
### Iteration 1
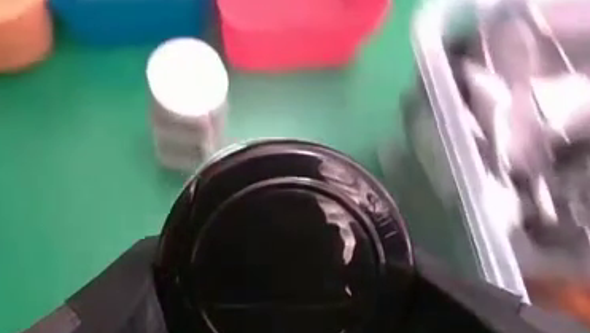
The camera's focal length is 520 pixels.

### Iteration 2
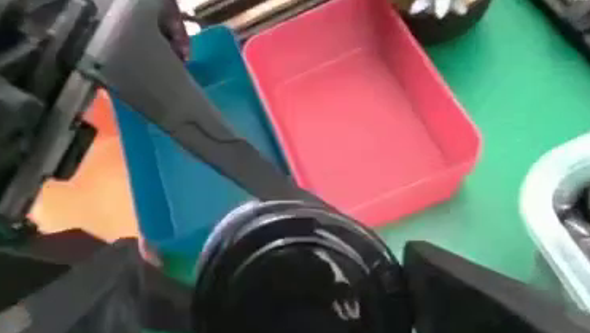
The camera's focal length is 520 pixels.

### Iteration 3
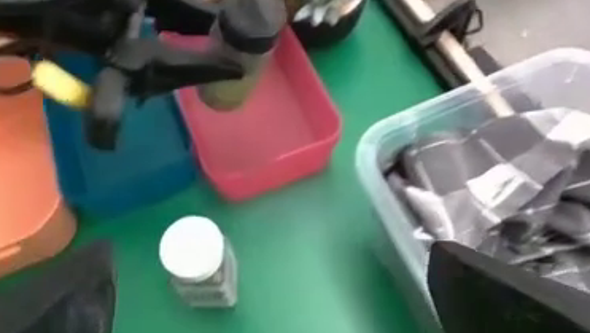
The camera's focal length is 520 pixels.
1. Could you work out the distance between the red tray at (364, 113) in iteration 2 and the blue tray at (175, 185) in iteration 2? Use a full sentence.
The actual distance between the red tray at (364, 113) in iteration 2 and the blue tray at (175, 185) in iteration 2 is close to 7.3 in.

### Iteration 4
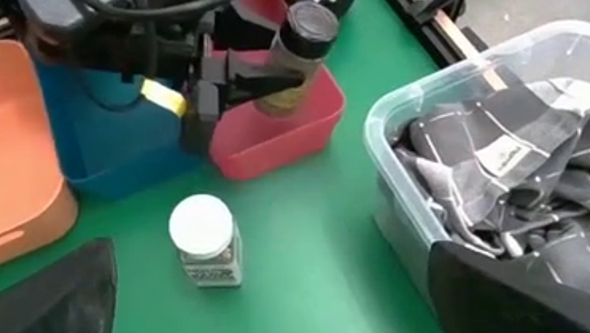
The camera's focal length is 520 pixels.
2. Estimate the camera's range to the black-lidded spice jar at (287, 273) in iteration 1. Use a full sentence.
Measured from the camera, the black-lidded spice jar at (287, 273) in iteration 1 is 3.5 in away.
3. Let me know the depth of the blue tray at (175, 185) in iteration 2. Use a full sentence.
Looking through the camera, the blue tray at (175, 185) in iteration 2 is about 18.7 in away.
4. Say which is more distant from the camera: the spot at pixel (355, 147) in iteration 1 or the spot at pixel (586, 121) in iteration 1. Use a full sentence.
Depth comparison of the spot at pixel (355, 147) in iteration 1 and the spot at pixel (586, 121) in iteration 1: the farther is the spot at pixel (355, 147) in iteration 1.
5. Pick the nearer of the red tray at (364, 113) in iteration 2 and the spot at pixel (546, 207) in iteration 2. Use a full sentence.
Of the red tray at (364, 113) in iteration 2 and the spot at pixel (546, 207) in iteration 2, nearest the camera position is the spot at pixel (546, 207) in iteration 2.
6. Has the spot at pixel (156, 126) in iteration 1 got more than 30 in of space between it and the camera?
no
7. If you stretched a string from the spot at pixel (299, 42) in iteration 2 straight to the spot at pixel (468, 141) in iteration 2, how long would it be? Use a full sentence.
The spot at pixel (468, 141) in iteration 2 lies at a distance from the spot at pixel (299, 42) in iteration 2 of about 7.1 in.
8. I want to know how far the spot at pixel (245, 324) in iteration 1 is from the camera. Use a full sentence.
Seen from the camera, the spot at pixel (245, 324) in iteration 1 lies at a depth of 3.4 in.
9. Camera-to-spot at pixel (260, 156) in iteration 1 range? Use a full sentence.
The camera is separated from the spot at pixel (260, 156) in iteration 1 by 3.5 in.
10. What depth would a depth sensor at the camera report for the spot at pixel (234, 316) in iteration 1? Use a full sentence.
The depth of the spot at pixel (234, 316) in iteration 1 is 3.4 in.
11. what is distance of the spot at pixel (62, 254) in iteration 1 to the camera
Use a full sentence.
Seen from the camera, the spot at pixel (62, 254) in iteration 1 lies at a depth of 13.8 in.
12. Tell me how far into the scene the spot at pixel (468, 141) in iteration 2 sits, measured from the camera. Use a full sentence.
Measured from the camera, the spot at pixel (468, 141) in iteration 2 is 15.0 in away.
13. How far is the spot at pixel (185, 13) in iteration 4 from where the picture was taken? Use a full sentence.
The estimated depth of the spot at pixel (185, 13) in iteration 4 from the camera is 13.4 in.
